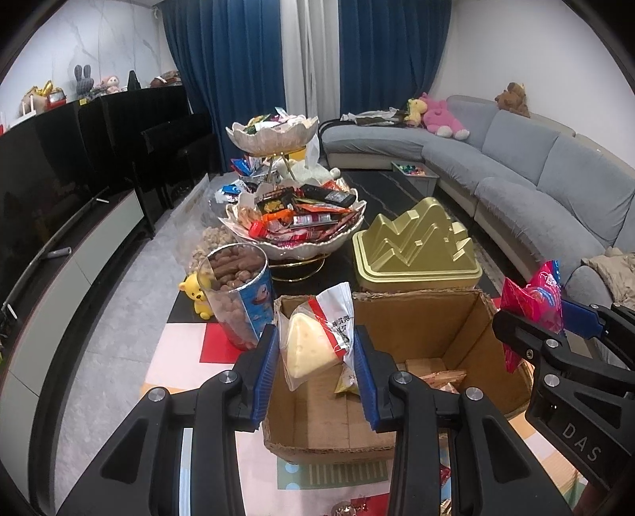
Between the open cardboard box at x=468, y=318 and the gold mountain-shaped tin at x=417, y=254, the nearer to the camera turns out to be the open cardboard box.
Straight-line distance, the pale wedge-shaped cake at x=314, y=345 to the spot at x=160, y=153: 178 cm.
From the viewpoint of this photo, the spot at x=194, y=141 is 170 cm away.
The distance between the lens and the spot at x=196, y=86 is 175 cm.
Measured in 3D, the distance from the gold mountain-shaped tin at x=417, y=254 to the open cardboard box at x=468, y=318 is 11 cm.
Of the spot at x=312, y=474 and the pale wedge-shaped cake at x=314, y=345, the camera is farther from the spot at x=312, y=474.
